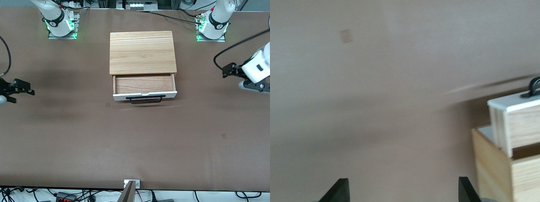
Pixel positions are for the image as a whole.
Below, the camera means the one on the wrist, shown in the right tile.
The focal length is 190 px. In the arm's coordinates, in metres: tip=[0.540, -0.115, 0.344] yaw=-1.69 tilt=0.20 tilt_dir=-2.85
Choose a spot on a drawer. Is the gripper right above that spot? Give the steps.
Drawer: at (529, 116)
Spot straight below the gripper: (402, 100)
Error right in the picture ≈ 0.274 m
Error up in the picture ≈ -0.019 m
Picture right, in the arm's axes = (cos(yaw), sin(yaw)) = (cos(-1.69), sin(-1.69)) = (-0.119, -0.993)
Picture up, in the arm's axes = (-sin(yaw), cos(yaw)) = (0.993, -0.119)
Move = error right · picture right + error up · picture up = 0.274 · (-0.119, -0.993) + (-0.019) · (0.993, -0.119) = (-0.051, -0.270) m
New position = tip + move = (0.540, -0.115) + (-0.051, -0.270) = (0.489, -0.385) m
Distance to move = √((-0.051)² + (-0.270)²) = 0.275 m
Lined up (within 0.02 m)? 0.275 ≥ 0.02, so no
